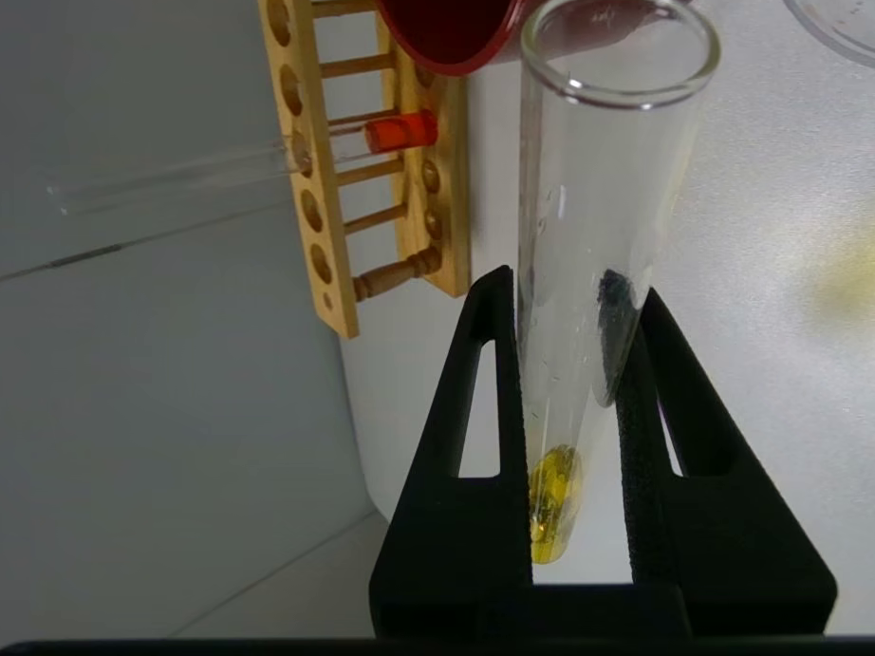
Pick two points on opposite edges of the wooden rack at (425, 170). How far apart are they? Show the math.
True size ≈ 9.3 cm
Edge pixels: (292, 157), (465, 124)
Apparent size = √((465 - 292)² + (157 - 124)²) = 176 px
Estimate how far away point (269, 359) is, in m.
0.587
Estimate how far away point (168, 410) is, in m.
0.539
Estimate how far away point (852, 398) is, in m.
0.219
